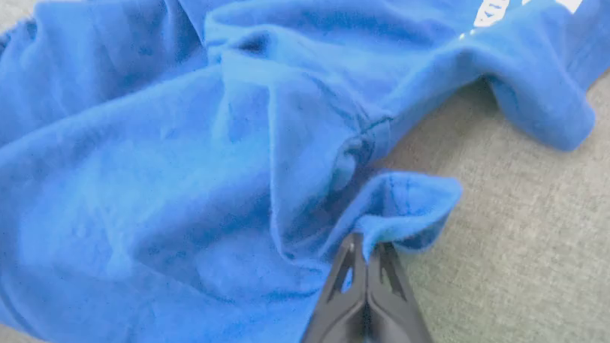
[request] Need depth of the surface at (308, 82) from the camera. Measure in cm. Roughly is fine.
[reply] ~12 cm
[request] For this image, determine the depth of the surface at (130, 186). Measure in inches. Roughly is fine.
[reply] ~5 in
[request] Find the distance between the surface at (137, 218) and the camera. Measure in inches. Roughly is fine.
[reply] ~5 in
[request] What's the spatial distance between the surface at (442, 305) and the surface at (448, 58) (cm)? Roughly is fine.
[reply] ~9 cm
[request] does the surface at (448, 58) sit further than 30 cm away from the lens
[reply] no
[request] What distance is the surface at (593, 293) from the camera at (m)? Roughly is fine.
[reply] ~0.12 m
